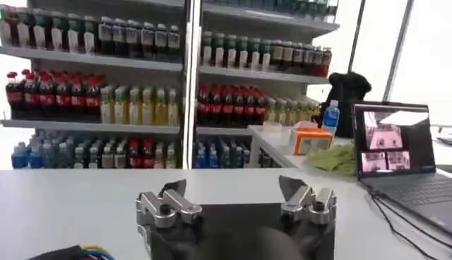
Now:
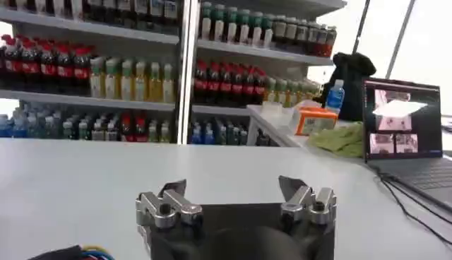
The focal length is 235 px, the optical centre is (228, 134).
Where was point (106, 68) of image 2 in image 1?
[115, 96]
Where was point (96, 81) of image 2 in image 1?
[106, 108]
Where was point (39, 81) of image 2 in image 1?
[54, 111]
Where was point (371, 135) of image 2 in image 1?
[363, 154]
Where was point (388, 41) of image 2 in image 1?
[385, 56]
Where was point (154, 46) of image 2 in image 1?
[159, 72]
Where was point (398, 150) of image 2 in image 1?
[390, 167]
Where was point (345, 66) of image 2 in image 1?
[341, 86]
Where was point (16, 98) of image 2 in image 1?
[32, 127]
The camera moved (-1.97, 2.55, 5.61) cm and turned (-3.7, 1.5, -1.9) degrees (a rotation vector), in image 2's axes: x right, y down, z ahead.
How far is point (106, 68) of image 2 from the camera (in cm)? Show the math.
In image 1: (115, 96)
Lens distortion: small
Corrected for the turn = (115, 96) rotated by (3.7, -1.5, 1.9) degrees = (107, 76)
Disparity in y = 76 - 68 = 8 px, too small to triangulate
Depth by eye ≈ 122.8 cm
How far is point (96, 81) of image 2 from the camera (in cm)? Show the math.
In image 1: (106, 108)
Lens distortion: small
Corrected for the turn = (106, 108) rotated by (3.7, -1.5, 1.9) degrees = (98, 88)
Disparity in y = 88 - 81 = 7 px, too small to triangulate
Depth by eye ≈ 119.9 cm
